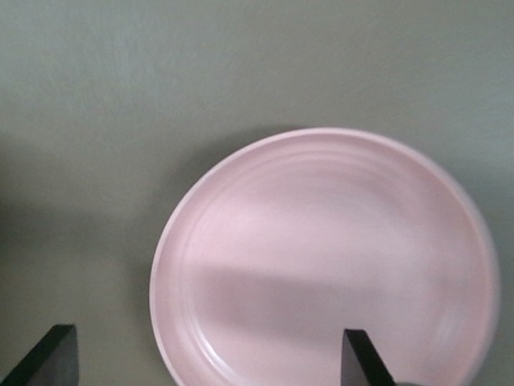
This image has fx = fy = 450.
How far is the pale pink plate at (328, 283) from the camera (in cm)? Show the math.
Physical span ≈ 21.3 cm
Edges: (160, 351), (481, 219)
Span in pixels = √((481 - 160)² + (351 - 219)²) = 347 px
Depth = focal length × physical span / span in pixels = 450 × 21.3 / 347 = 27.6 cm
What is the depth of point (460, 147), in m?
0.269
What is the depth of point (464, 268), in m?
0.279
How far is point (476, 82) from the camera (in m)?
0.263
